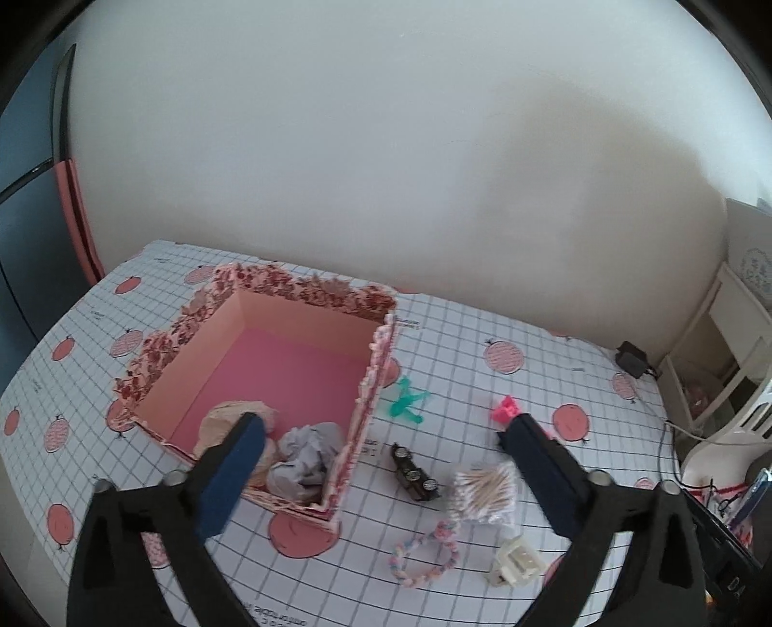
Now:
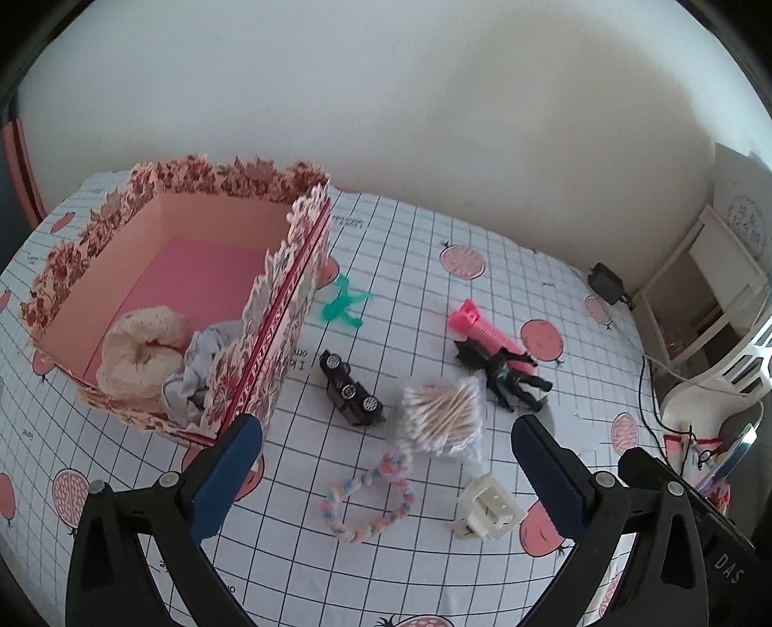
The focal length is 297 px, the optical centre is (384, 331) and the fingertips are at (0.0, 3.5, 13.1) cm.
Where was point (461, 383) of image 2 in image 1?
[501, 466]
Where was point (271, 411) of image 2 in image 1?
[348, 488]
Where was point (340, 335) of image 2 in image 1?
[404, 428]
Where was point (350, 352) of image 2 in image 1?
[412, 442]
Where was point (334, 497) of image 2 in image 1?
[398, 554]
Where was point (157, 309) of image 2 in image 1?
[254, 403]
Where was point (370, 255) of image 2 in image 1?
[426, 356]
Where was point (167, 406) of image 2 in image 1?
[273, 485]
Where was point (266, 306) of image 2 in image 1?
[359, 417]
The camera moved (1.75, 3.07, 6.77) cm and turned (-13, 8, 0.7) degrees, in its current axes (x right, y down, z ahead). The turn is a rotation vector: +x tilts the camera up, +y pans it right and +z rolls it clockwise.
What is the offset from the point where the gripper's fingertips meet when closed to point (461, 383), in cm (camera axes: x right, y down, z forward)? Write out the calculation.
In image 1: (501, 466)
Lens distortion: too large to triangulate
Depth by eye ≈ 23.7 cm
Right of the camera ≈ 6.3 cm
Down from the camera ≈ 4.3 cm
From the fingertips = (right, down, depth) - fingertips = (6.3, 4.3, 23.7) - (0.0, 3.5, 13.1) = (6.3, 0.8, 10.6) cm
Between the fingers? no
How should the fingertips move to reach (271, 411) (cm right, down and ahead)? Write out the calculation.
In image 1: (348, 488)
Lens distortion: too large to triangulate
Depth by eye ≈ 20.7 cm
Right of the camera ≈ -8.6 cm
Down from the camera ≈ 6.1 cm
From the fingertips = (right, down, depth) - fingertips = (-8.6, 6.1, 20.7) - (0.0, 3.5, 13.1) = (-8.6, 2.6, 7.6) cm
Between the fingers? no
